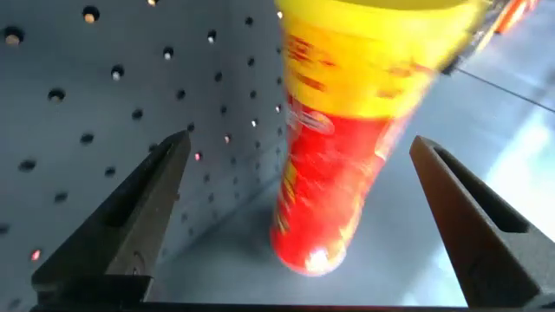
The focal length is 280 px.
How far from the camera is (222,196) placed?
23.5cm

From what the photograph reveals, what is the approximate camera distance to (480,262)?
8.2cm

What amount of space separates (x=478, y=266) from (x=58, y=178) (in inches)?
6.70

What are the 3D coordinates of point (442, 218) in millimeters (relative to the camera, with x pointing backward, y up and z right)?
(-102, -21, 60)

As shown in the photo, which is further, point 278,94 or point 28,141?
point 278,94

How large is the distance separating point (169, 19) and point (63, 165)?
0.08m

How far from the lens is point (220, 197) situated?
0.23m

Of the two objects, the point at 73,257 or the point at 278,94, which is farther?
the point at 278,94

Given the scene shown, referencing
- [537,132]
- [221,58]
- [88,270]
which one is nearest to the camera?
[88,270]

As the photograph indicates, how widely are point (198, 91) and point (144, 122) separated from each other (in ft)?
0.11

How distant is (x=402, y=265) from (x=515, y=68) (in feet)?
1.21

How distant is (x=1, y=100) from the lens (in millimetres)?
100

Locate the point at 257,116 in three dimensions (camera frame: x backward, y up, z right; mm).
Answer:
(-210, 32, -15)

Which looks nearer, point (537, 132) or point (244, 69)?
point (244, 69)

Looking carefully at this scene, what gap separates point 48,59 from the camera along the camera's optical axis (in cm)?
10.3

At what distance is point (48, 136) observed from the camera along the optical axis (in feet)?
0.39

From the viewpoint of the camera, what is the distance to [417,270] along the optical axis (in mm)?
247

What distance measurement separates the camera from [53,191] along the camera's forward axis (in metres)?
0.13

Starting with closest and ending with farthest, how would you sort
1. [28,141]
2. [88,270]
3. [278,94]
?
[88,270], [28,141], [278,94]

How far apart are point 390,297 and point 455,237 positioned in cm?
16.6

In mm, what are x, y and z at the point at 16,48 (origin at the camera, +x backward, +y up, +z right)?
(-95, 38, -89)

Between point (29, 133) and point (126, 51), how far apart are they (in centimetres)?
5.0

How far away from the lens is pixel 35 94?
0.349 feet
